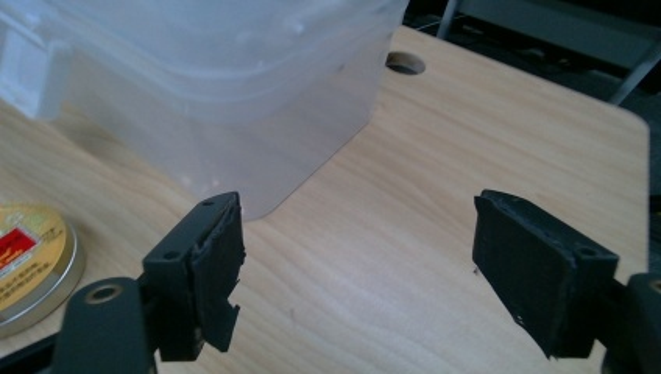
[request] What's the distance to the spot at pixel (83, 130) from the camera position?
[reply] 10.4 inches
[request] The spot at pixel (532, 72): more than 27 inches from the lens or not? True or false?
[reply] true
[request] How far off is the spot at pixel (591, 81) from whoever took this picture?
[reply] 66.1 inches
